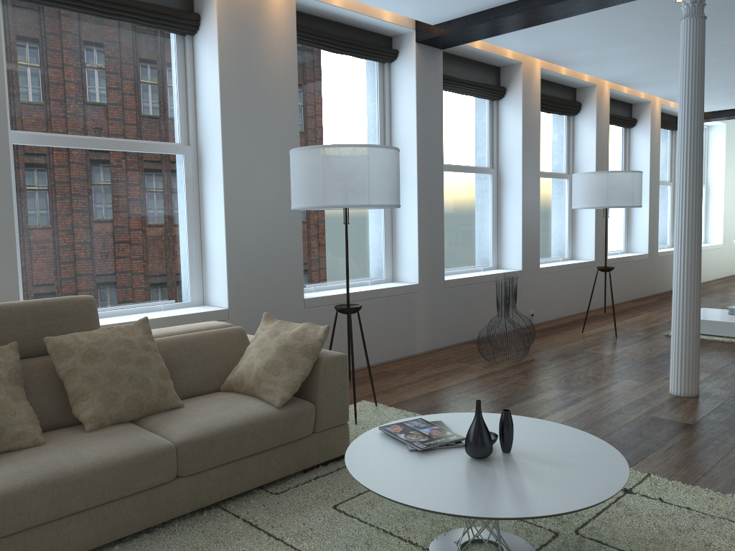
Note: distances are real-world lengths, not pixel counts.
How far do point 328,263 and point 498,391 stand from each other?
187 centimetres

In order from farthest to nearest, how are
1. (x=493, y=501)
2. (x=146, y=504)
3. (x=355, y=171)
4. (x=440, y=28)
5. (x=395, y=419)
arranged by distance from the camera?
(x=440, y=28) > (x=395, y=419) > (x=355, y=171) > (x=146, y=504) > (x=493, y=501)

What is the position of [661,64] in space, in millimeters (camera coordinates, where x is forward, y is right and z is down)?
(7300, 3371, -2424)

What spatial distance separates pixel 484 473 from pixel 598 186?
492 centimetres

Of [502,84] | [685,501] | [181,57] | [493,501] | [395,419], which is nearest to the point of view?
[493,501]

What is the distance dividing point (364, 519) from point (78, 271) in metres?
2.55

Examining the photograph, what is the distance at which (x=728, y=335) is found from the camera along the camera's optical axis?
644 cm

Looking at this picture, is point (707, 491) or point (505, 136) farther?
point (505, 136)

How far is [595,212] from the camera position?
8.55 m

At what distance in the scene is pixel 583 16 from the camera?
5482 millimetres

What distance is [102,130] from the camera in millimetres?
4205

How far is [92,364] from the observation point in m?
2.86

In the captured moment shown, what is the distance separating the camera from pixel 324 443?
3.26 m

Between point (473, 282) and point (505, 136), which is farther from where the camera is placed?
point (505, 136)

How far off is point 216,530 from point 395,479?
0.93 meters

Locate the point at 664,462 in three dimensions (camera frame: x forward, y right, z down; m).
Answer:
(3.30, 1.54, 0.97)

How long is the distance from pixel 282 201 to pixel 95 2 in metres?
1.77

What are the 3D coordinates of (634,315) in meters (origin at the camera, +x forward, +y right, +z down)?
(8.14, 3.41, 0.51)

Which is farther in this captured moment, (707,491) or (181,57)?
(181,57)

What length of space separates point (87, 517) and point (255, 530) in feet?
2.12

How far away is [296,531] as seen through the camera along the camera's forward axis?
2.61 metres

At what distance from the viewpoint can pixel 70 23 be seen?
4.03 m

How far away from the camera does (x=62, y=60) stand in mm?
4009
